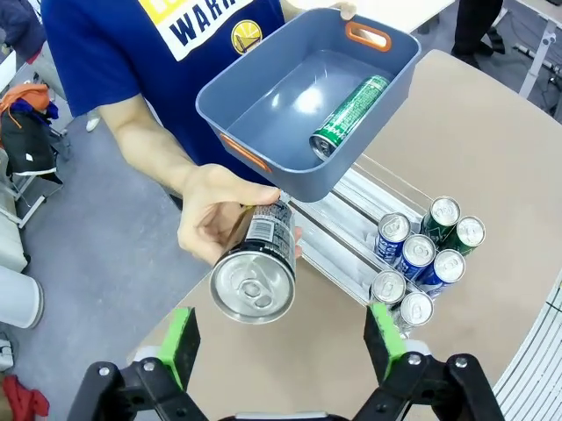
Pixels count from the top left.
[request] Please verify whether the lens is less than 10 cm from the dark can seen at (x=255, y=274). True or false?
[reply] false
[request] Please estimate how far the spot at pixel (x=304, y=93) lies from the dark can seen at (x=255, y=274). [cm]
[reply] roughly 35.8 cm
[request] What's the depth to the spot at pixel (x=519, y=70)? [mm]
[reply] roughly 1785 mm
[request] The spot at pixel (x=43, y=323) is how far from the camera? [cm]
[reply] roughly 164.7 cm
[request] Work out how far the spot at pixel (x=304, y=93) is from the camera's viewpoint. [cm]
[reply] roughly 46.3 cm
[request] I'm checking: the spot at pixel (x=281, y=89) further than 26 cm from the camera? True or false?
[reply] true
